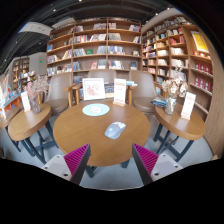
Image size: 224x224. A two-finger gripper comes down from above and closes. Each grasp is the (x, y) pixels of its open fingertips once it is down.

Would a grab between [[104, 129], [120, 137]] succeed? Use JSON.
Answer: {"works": true}

